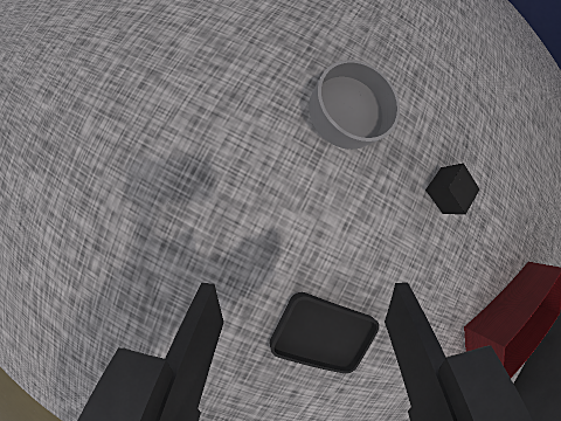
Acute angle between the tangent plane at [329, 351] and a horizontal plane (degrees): 0°
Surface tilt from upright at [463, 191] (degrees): 90°
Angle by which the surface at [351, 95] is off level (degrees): 0°
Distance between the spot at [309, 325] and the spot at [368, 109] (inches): 8.1 inches
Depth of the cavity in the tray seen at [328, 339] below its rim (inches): 0.4 inches
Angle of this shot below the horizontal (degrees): 83°
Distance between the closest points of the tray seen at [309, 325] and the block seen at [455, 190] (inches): 5.2 inches
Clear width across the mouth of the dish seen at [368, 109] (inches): 2.7 inches
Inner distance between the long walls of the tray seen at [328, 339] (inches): 2.3 inches
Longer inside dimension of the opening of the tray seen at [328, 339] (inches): 3.4 inches
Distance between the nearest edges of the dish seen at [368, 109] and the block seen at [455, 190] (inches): 3.0 inches
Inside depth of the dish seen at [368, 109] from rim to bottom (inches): 1.0 inches
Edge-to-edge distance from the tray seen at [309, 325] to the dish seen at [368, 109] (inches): 5.2 inches
